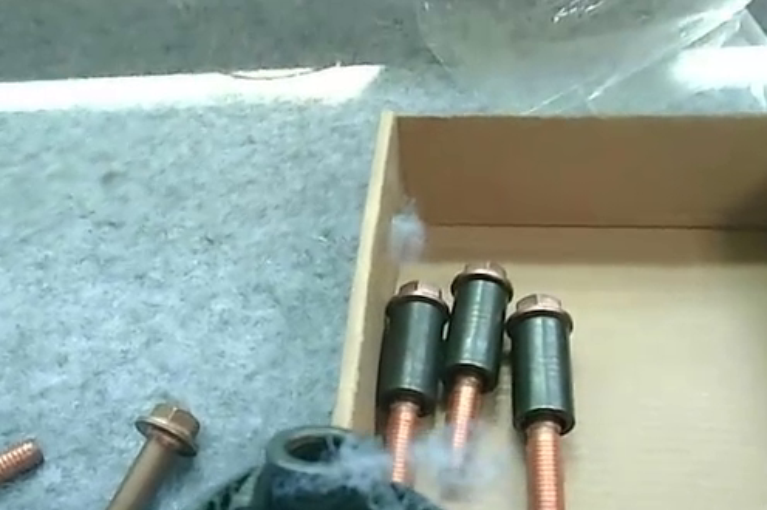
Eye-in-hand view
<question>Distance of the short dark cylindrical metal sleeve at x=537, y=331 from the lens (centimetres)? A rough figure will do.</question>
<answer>21</answer>
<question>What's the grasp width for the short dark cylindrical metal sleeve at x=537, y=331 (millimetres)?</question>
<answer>17</answer>
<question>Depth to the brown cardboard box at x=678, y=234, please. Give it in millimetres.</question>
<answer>255</answer>
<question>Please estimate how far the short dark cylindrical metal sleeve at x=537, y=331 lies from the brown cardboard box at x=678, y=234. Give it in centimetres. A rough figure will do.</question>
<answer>8</answer>
